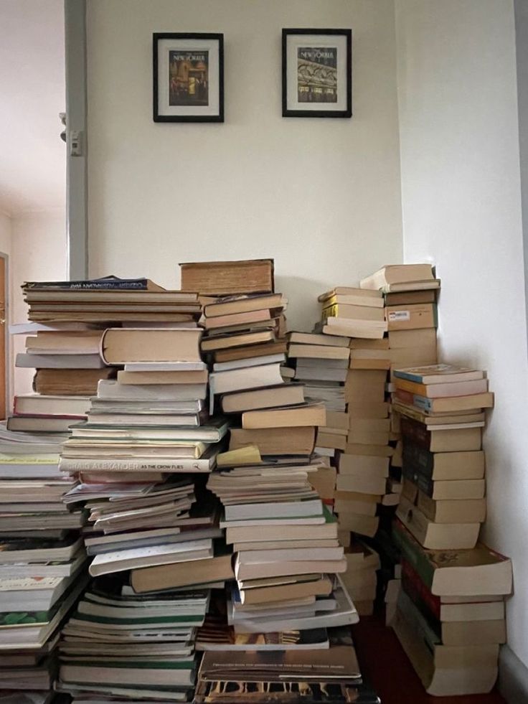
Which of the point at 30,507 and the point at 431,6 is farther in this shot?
the point at 431,6

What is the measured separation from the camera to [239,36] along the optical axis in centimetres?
159

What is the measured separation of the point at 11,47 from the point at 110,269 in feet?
4.54

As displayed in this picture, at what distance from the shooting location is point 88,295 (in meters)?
1.02

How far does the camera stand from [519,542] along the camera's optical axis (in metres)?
0.96

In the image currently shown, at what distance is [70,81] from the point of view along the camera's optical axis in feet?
5.09

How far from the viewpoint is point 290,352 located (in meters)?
1.32

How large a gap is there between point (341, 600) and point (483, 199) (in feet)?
3.02

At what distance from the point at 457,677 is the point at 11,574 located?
36.4 inches

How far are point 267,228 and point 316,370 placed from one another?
0.52 m

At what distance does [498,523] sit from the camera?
3.41ft

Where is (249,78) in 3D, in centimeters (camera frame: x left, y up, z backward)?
(5, 90, -159)

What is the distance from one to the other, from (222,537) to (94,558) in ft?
0.89

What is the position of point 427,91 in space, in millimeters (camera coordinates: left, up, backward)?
(-468, 744, -1386)

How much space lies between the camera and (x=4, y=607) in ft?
2.82

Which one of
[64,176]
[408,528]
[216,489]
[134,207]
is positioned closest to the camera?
[216,489]

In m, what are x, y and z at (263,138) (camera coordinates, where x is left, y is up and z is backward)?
(0.00, 0.70, -1.59)

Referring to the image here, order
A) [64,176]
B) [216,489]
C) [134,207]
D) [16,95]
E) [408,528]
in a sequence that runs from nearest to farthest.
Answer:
[216,489]
[408,528]
[134,207]
[16,95]
[64,176]

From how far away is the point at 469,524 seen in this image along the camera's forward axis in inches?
42.7

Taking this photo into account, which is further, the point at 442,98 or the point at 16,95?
the point at 16,95

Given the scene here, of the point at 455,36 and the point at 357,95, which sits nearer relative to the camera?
the point at 455,36

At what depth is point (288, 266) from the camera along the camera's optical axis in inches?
62.3

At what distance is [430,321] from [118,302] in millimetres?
851
